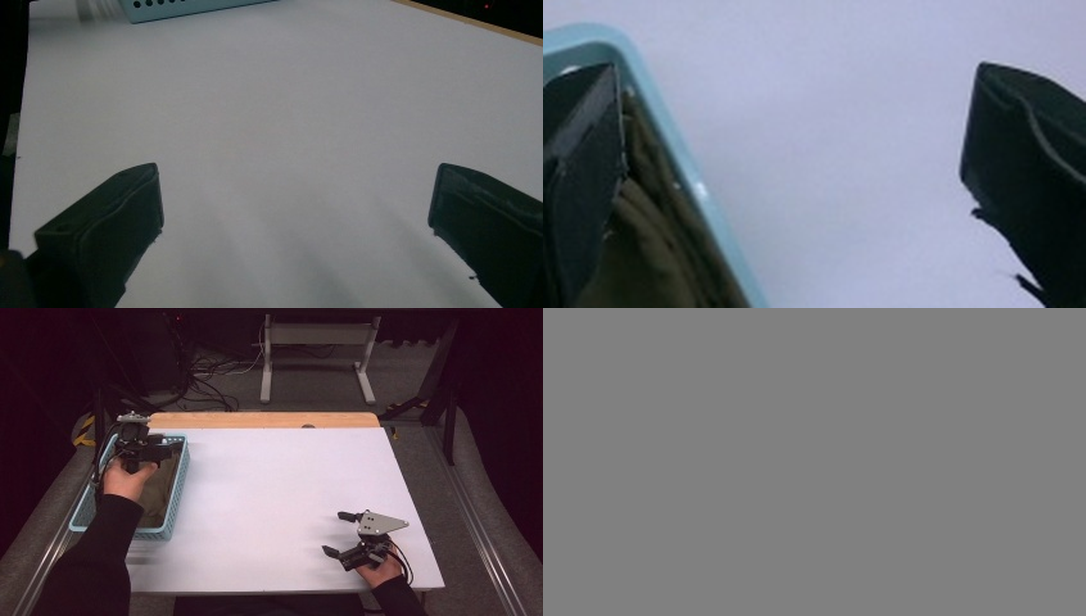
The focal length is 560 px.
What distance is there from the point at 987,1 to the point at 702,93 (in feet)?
0.68

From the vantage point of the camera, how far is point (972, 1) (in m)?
0.38

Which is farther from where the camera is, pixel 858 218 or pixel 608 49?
pixel 858 218

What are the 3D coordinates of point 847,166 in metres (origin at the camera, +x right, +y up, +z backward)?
(0.016, -0.006, -0.295)

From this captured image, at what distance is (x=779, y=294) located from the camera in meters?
0.25

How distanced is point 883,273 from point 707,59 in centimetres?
14.9

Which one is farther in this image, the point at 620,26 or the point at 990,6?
the point at 990,6

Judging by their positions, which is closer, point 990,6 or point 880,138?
point 880,138

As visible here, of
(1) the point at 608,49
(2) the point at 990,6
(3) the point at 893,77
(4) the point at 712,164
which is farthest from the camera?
(2) the point at 990,6

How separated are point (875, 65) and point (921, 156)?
0.06 meters

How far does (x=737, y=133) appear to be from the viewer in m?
0.29

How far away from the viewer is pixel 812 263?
0.26 meters

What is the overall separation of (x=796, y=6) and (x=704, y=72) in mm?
79

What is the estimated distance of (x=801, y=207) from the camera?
0.28 m

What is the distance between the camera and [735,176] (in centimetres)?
27.8

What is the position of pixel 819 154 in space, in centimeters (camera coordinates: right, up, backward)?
(0.2, 0.0, -29.5)

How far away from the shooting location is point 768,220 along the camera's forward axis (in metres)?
0.27

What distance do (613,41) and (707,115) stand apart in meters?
0.09

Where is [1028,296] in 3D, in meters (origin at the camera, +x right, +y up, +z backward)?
(0.102, -0.068, -0.282)

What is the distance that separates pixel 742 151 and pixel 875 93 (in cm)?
8.8

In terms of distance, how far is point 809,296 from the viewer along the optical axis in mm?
257

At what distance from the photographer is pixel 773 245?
264mm

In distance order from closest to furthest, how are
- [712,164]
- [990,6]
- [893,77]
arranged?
[712,164], [893,77], [990,6]
